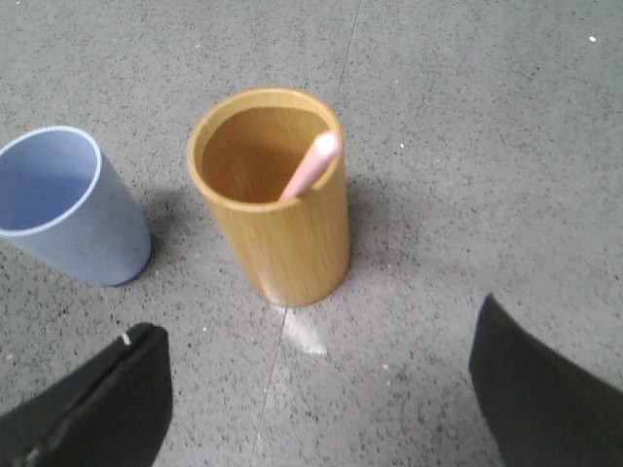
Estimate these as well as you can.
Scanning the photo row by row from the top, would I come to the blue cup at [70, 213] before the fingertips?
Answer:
yes
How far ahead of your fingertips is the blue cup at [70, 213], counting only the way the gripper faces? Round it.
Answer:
15 cm
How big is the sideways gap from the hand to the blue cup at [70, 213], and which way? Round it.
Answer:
14 cm to the left
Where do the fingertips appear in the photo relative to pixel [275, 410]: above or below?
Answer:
above
